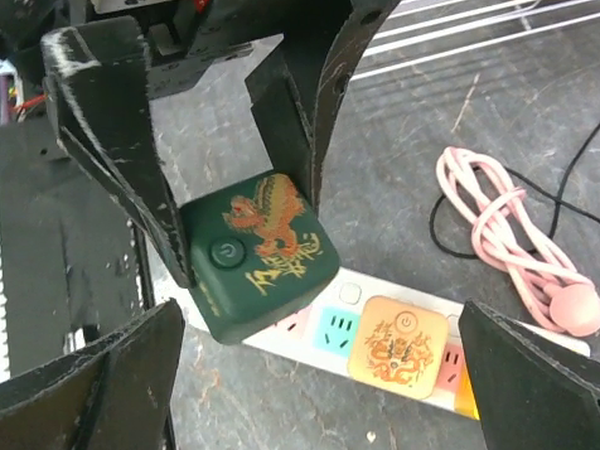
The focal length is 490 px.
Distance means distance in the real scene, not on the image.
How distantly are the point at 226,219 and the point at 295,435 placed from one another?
24.0cm

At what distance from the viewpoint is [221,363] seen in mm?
398

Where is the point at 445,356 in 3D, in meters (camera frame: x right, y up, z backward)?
(0.109, -0.098, -0.359)

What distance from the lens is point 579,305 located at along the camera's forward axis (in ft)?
1.125

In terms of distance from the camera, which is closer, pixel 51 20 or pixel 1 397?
pixel 1 397

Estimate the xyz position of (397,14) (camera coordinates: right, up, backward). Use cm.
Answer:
(9.6, 20.5, -48.5)

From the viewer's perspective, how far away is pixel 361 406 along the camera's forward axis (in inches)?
14.95

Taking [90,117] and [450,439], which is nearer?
[90,117]

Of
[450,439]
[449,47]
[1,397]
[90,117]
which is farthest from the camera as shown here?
[449,47]

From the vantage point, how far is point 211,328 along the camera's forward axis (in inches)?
8.10

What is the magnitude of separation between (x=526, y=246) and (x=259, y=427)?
0.268 metres

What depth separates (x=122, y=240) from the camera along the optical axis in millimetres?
438

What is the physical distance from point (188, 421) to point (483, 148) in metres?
0.345

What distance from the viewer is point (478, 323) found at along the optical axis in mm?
132

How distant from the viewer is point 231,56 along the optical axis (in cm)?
20.1

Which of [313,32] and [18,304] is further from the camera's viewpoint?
[18,304]

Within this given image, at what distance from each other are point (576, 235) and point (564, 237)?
0.037 ft

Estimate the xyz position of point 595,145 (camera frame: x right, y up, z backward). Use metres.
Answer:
(0.270, 0.073, -0.436)

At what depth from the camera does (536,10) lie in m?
0.478

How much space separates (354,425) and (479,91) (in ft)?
1.055

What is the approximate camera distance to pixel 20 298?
42.4 cm

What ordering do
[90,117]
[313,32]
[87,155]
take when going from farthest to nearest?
[87,155], [313,32], [90,117]

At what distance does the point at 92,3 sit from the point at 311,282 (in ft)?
0.402
